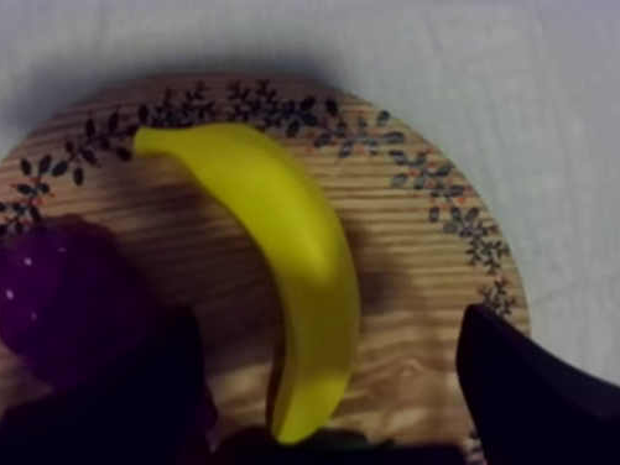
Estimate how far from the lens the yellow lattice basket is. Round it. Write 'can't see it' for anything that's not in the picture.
can't see it

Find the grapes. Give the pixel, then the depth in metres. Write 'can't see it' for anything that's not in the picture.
(57, 298), 0.16m

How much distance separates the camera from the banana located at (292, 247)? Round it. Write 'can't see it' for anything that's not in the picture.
Maybe 0.19m.

